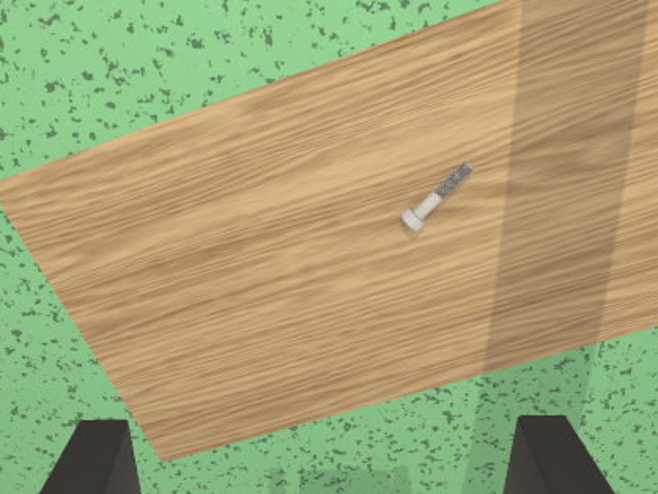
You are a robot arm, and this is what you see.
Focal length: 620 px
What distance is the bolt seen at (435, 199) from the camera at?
0.384 m
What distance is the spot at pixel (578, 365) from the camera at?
0.464 m
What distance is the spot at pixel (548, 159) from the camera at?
0.387 m
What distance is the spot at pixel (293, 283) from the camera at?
0.423 m
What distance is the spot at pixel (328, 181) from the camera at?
0.389 m
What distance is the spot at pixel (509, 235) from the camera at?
0.411 m
